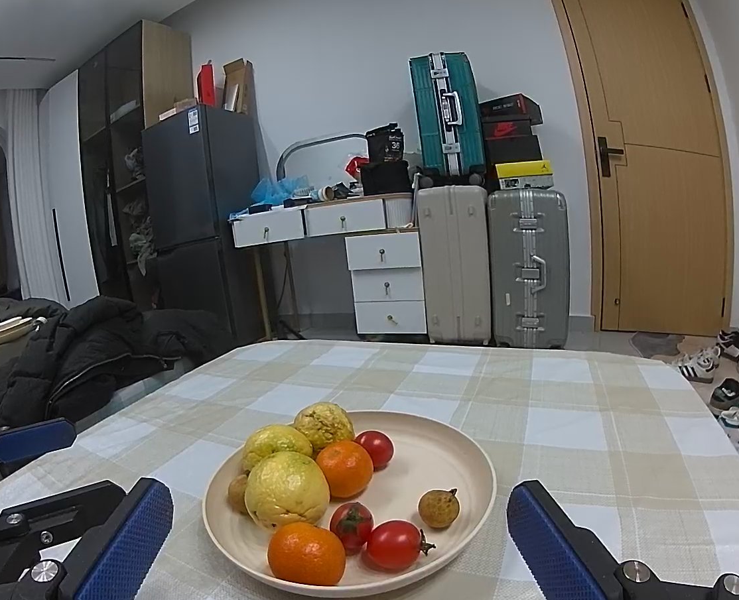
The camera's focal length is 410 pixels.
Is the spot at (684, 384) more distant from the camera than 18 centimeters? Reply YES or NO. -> YES
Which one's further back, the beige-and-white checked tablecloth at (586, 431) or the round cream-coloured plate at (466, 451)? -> the beige-and-white checked tablecloth
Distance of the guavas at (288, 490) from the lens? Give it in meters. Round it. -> 0.21 meters
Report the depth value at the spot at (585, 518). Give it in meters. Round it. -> 0.21 meters
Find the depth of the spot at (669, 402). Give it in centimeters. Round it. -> 35 centimeters
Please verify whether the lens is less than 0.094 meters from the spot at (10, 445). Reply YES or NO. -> NO
